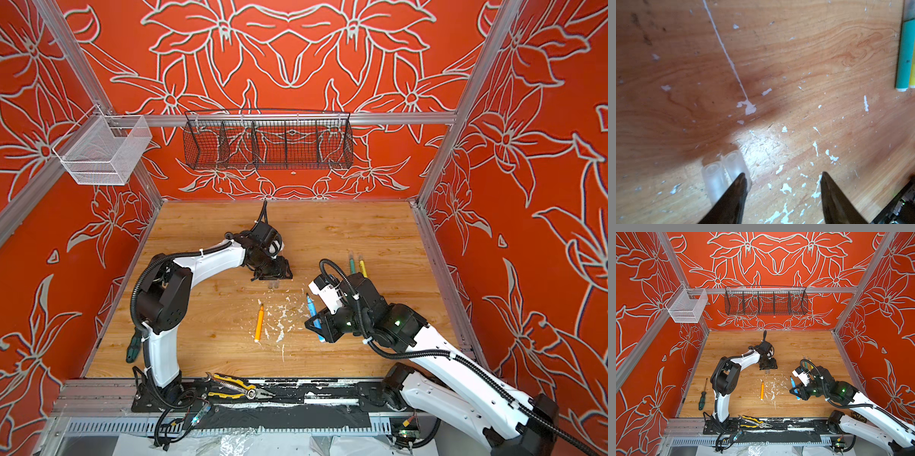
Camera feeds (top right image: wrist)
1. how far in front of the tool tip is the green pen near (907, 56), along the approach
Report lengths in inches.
That'd be 6 inches.
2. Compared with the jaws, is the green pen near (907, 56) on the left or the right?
That's right.
